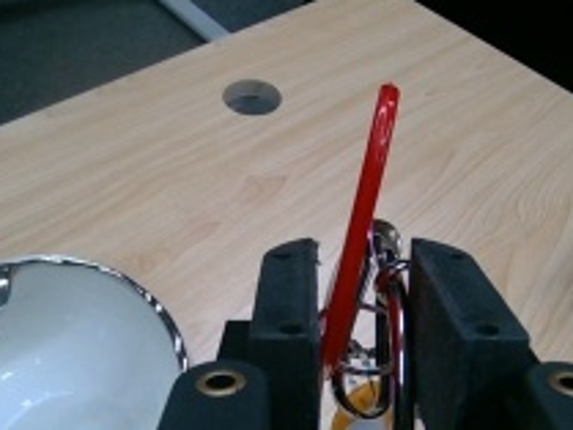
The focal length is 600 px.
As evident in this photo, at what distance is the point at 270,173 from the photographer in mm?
454

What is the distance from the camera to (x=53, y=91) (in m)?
1.492

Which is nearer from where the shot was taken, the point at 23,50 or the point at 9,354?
the point at 9,354

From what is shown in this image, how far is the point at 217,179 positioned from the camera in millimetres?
445

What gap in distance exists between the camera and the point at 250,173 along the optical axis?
45.3 cm

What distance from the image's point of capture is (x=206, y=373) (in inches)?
2.85

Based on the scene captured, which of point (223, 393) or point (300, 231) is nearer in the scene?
point (223, 393)

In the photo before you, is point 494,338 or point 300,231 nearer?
point 494,338

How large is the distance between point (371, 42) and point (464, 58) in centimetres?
9.2

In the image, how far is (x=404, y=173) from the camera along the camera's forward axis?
0.467 meters

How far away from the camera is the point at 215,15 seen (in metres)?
1.821

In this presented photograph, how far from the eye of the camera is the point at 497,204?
0.453 meters

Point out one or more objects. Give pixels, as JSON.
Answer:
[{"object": "silver ring", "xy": [396, 379]}]

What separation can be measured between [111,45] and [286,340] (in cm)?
170.8

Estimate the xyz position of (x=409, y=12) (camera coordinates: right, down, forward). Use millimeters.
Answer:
(129, -211, 633)

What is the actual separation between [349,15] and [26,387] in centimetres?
47.7

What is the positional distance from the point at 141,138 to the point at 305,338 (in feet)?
1.357

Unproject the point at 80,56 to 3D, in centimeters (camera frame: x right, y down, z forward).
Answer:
(-53.7, -41.4, 160.5)
